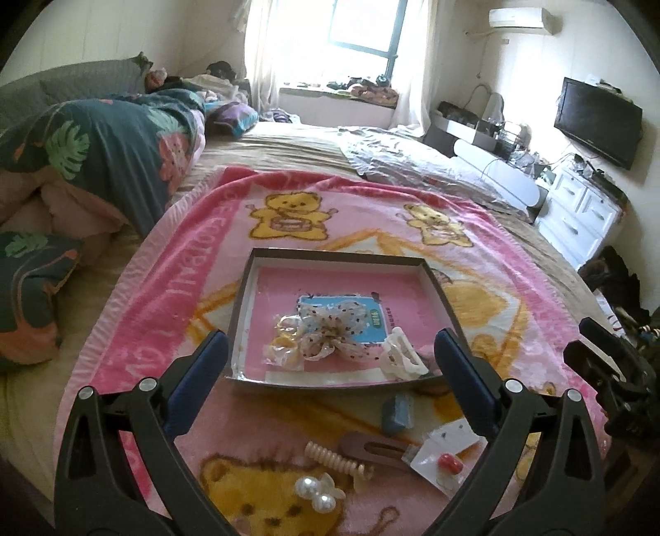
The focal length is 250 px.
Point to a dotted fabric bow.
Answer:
(330, 326)

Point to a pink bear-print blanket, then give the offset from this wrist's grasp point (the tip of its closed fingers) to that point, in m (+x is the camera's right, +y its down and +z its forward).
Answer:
[173, 256], offset (-0.285, -0.047, 0.274)

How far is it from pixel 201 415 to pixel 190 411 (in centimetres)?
20.7

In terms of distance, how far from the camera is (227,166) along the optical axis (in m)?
0.657

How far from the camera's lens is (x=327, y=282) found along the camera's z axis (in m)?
0.410

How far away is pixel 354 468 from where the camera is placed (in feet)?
0.598

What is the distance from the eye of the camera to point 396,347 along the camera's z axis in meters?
0.292

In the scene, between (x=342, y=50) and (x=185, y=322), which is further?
(x=342, y=50)

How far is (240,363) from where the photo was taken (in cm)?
27.7

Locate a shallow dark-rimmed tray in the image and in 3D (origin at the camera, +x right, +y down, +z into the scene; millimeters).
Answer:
[243, 289], at (-120, 37, 342)

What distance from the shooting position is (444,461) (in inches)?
7.12

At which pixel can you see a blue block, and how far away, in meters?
[398, 412], 0.229 meters

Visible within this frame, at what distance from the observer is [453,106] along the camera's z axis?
2.338 meters

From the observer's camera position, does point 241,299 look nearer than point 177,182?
Yes

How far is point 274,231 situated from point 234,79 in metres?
2.406

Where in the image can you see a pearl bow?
(318, 493)

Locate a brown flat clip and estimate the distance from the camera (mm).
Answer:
(371,447), 201 mm

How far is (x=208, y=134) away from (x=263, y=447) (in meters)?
1.265

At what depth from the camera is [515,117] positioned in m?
1.648

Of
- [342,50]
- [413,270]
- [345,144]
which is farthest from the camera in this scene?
[342,50]

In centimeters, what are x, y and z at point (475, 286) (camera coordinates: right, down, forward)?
(30.3, 4.9, 46.4)

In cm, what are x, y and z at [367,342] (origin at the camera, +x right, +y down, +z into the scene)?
(5.2, 10.8, 32.9)

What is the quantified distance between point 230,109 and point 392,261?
1.219 metres
